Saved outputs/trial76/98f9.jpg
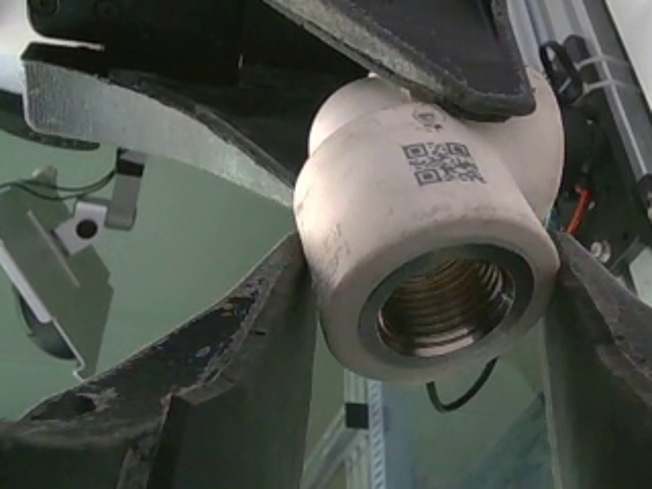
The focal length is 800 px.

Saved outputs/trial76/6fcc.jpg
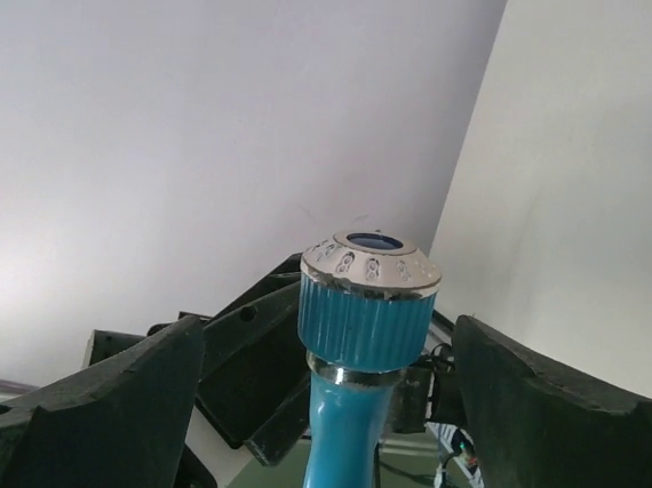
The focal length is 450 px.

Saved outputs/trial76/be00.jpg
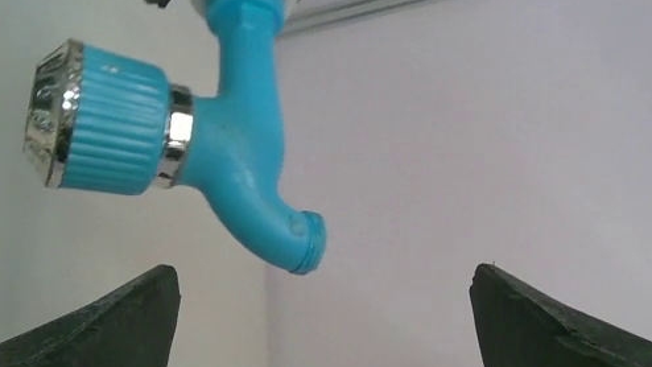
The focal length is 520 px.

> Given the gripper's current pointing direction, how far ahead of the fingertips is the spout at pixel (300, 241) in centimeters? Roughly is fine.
1 centimetre.
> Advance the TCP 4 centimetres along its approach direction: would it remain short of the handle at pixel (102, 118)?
No.
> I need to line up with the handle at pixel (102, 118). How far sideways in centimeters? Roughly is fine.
Left 6 centimetres.
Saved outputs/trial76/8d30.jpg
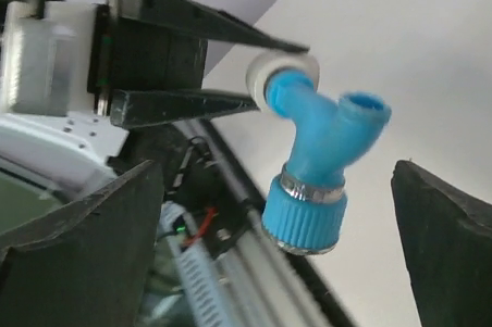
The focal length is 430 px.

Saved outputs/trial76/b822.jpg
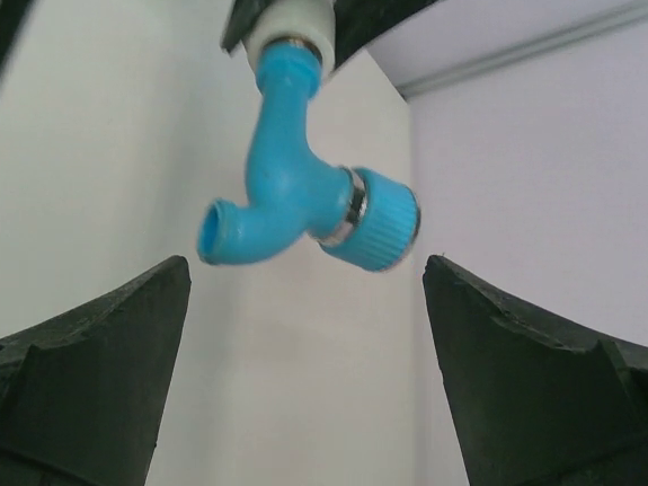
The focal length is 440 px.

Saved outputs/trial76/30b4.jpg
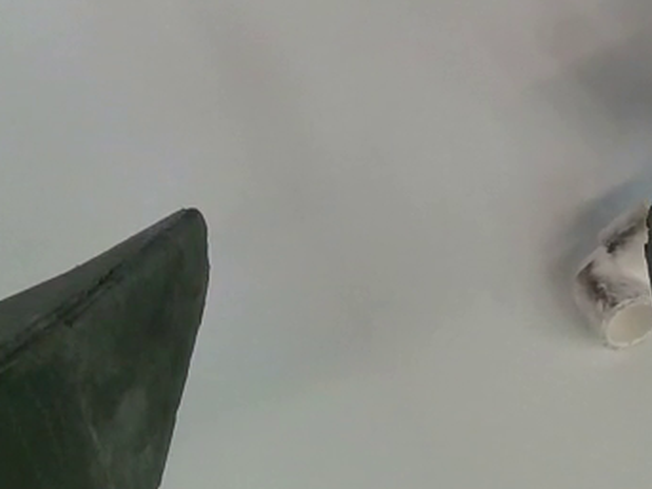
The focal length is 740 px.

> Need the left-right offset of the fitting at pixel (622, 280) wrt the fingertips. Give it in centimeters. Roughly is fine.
Right 9 centimetres.
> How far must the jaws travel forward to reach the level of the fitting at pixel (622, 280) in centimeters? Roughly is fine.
9 centimetres.
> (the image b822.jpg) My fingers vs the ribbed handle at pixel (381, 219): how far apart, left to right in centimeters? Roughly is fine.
Right 3 centimetres.
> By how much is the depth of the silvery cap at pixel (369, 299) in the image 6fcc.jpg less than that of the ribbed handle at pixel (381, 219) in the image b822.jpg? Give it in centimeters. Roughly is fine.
5 centimetres.
